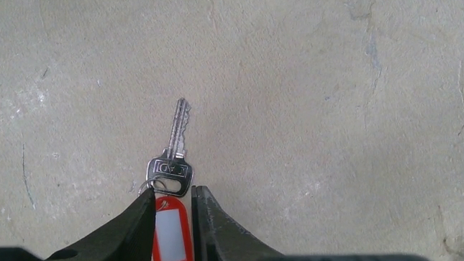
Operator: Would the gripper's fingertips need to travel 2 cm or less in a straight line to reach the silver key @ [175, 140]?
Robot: No.
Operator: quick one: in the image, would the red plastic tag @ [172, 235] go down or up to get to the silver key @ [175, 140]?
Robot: Up.
